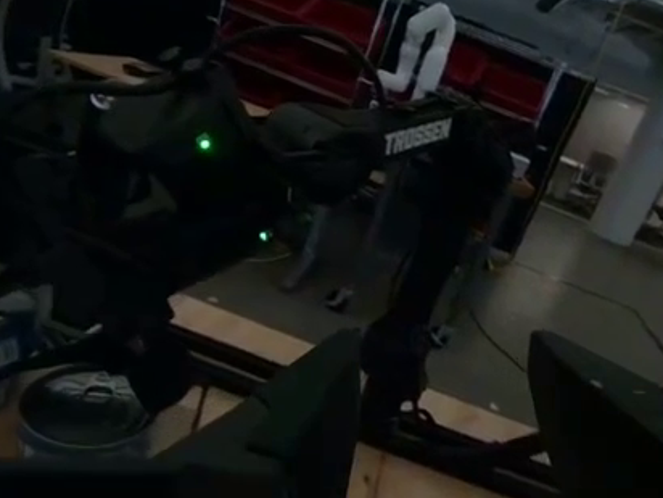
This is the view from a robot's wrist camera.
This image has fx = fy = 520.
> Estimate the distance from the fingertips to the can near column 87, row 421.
13.2 inches
